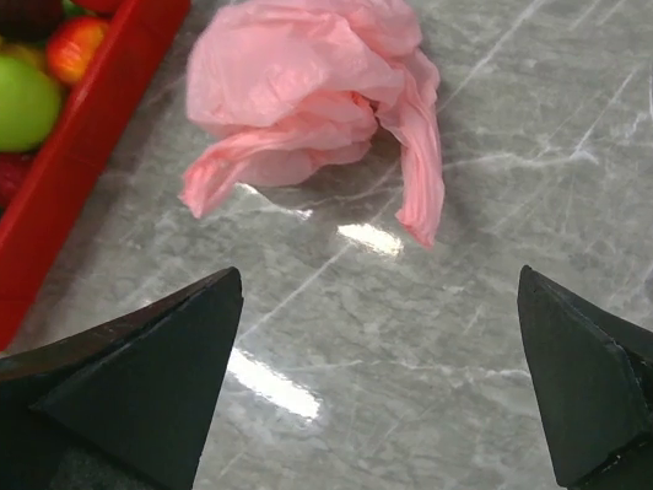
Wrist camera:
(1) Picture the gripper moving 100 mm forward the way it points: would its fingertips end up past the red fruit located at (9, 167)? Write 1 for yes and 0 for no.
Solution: 0
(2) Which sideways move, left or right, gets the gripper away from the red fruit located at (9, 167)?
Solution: Right
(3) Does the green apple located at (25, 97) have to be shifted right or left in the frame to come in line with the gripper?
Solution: Right
